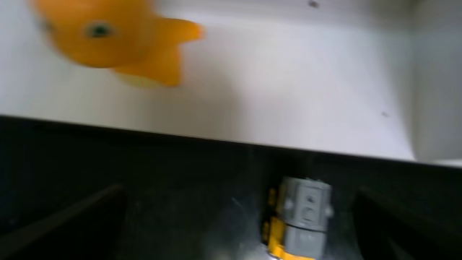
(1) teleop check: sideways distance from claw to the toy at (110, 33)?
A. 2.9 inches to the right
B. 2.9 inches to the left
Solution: B
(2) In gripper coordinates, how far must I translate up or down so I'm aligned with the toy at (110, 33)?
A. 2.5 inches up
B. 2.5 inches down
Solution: A
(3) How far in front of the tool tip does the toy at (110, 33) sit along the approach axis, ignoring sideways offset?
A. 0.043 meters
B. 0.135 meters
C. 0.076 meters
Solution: C
